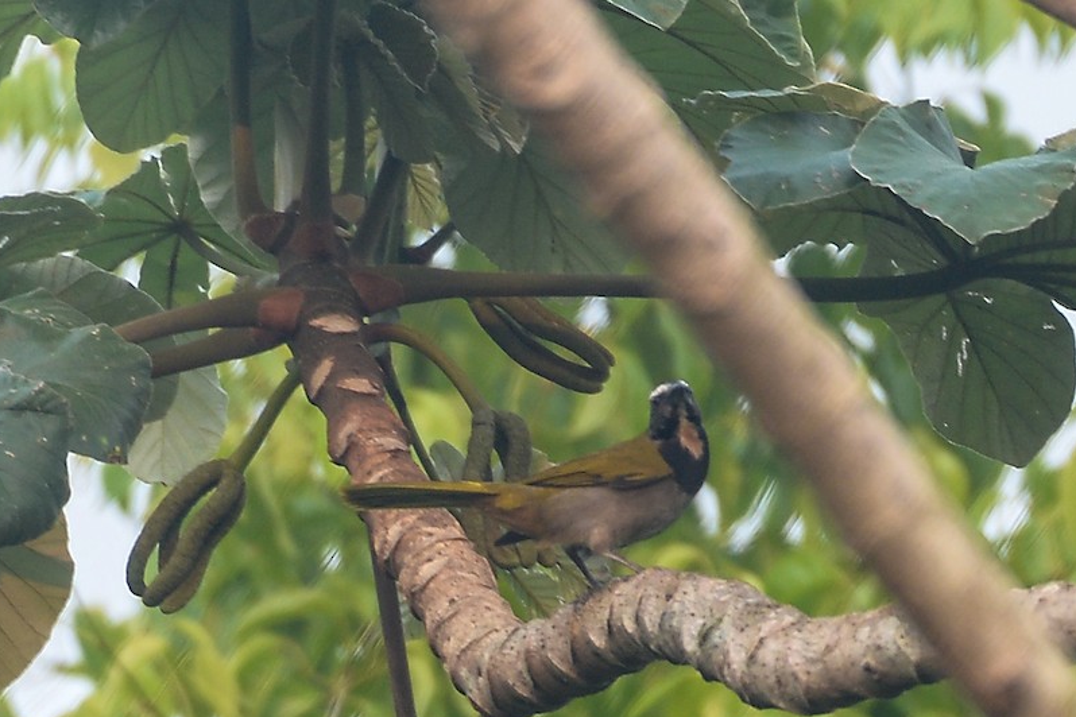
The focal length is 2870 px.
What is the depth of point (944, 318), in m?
1.756
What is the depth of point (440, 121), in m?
1.742
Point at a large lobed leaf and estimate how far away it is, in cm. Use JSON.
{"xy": [1075, 258], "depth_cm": 163.0}
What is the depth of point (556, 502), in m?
1.817
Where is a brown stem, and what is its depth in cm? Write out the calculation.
Pixel: (631, 283)
Opposite edges: (368, 268), (956, 283)
Apparent span = √((956 - 368)² + (283 - 268)²) = 588 px
Real span ≈ 33.1 cm
Depth = focal length × real span / apparent span = 2870 × 33.1 / 588 = 161.6 cm
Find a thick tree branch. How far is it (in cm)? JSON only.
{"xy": [866, 639], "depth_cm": 124.7}
